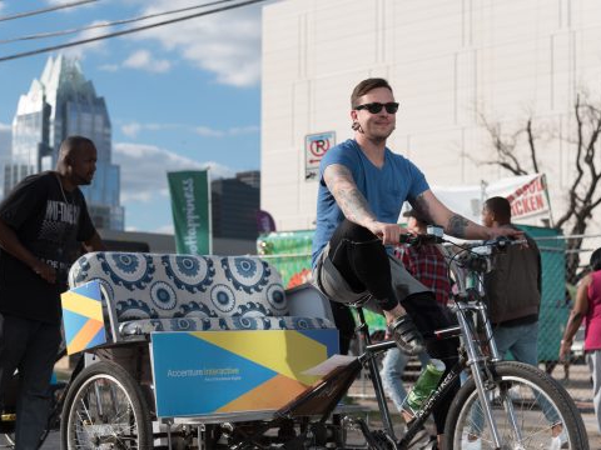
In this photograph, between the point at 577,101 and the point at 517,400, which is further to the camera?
the point at 577,101

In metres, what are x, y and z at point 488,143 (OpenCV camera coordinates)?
(8.72, -3.80, 54.90)

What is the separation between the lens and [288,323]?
6.37m

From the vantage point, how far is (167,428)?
5967mm

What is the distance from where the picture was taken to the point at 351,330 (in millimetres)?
6685

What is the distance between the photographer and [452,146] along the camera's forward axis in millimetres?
57774

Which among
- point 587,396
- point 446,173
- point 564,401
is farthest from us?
point 446,173

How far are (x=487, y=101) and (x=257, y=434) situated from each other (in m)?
51.6

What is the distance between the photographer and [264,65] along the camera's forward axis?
221ft

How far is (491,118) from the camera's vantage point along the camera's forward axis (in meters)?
55.4

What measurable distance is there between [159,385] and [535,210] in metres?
18.2

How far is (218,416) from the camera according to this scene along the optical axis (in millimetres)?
5760

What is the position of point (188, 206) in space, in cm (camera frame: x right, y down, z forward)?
(-258, -42, 2727)

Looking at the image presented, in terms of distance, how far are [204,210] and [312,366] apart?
69.4 ft

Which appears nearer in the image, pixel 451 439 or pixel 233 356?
pixel 451 439

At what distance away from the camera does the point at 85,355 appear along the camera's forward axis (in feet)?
21.4

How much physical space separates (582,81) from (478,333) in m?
49.0

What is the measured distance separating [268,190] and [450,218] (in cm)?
6123

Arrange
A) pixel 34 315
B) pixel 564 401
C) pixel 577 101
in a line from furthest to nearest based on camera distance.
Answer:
pixel 577 101 > pixel 34 315 > pixel 564 401

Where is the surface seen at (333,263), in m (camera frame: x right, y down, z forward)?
(0.15, 0.17, 5.23)

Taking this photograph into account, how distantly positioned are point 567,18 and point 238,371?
165ft

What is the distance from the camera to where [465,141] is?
188ft
